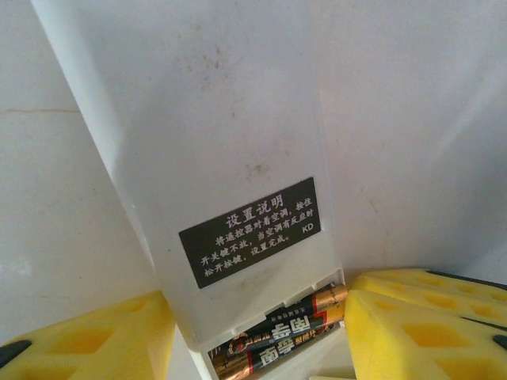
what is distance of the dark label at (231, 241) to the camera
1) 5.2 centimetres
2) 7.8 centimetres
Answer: 2) 7.8 centimetres
